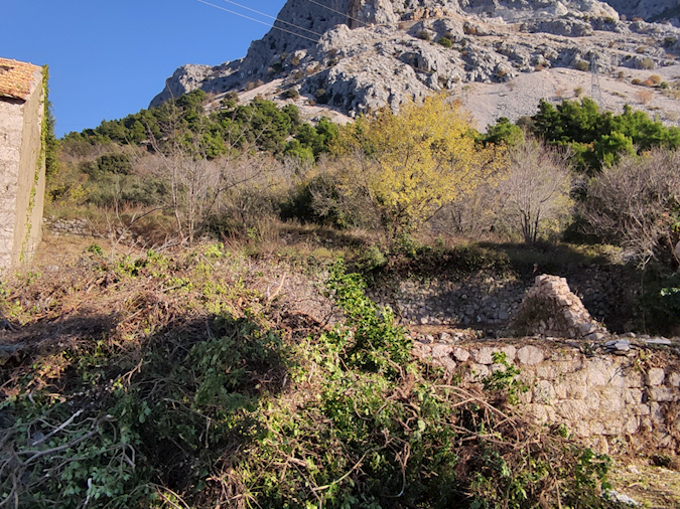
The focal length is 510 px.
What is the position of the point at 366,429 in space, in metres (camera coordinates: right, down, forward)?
(0.20, 1.33, 3.85)

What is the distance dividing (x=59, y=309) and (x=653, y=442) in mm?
6177

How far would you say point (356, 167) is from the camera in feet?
61.8

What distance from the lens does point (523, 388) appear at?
440 cm

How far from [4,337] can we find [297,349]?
7.65 ft

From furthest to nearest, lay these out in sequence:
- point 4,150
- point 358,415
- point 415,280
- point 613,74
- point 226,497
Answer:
1. point 613,74
2. point 415,280
3. point 4,150
4. point 358,415
5. point 226,497

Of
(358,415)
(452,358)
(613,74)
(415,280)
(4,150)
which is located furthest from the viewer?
(613,74)

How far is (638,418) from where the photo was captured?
220 inches

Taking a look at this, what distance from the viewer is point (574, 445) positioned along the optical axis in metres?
4.30

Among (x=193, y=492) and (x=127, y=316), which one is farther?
(x=127, y=316)

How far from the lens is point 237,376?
12.0ft

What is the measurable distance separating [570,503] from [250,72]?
6404 centimetres

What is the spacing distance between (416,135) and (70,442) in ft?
55.3

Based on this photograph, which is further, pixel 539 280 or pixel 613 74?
pixel 613 74

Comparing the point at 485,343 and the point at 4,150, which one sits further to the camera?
the point at 4,150

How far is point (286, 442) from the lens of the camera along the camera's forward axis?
11.7 feet

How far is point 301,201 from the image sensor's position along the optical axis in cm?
2074

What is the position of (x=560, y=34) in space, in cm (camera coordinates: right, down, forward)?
(2826, -2825, 6616)

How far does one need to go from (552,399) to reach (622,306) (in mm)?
9985

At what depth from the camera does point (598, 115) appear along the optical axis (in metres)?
28.6

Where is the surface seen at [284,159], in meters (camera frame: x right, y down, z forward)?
(-2.70, -4.60, 24.53)

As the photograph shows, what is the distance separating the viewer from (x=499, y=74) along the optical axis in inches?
2068

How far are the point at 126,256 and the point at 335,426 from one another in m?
2.53
